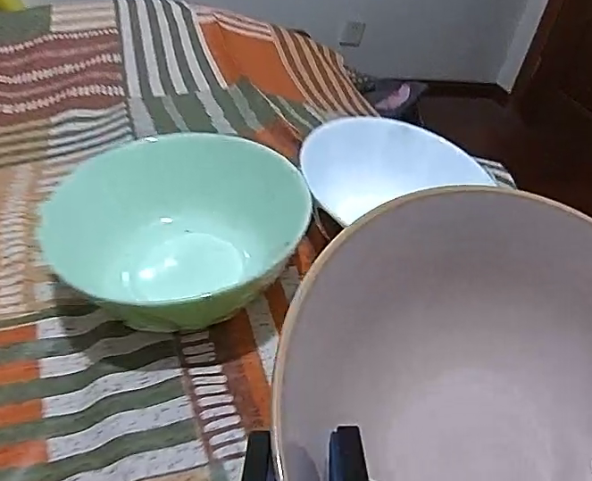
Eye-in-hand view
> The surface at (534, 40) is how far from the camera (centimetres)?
205.6 centimetres
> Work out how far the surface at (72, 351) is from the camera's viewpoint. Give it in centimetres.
27.2 centimetres
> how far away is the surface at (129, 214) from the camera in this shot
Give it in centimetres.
32.0 centimetres
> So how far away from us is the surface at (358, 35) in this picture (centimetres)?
182.5 centimetres
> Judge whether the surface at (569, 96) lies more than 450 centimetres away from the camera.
No
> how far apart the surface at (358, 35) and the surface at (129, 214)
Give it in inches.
66.6 inches
